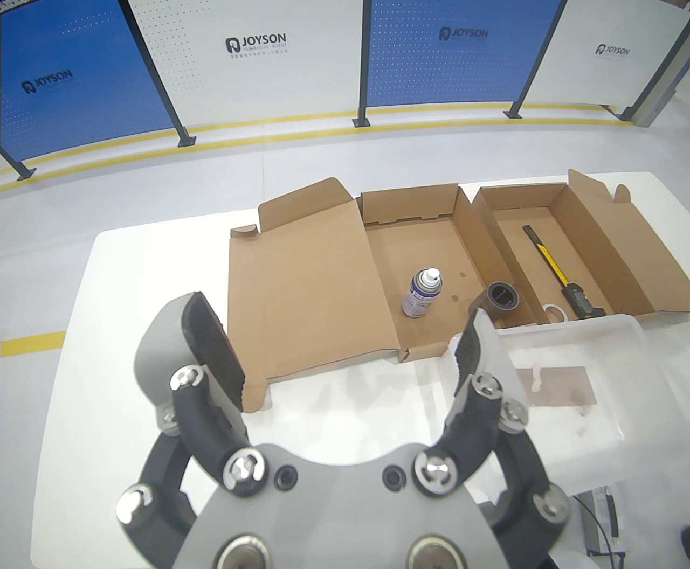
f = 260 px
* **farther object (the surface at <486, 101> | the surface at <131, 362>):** the surface at <486, 101>
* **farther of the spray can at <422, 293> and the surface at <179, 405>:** the spray can at <422, 293>
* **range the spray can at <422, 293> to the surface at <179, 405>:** 0.35 metres
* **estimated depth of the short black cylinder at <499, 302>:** 0.41 metres
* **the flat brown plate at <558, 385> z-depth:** 0.40 metres
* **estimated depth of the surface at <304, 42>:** 1.68 metres
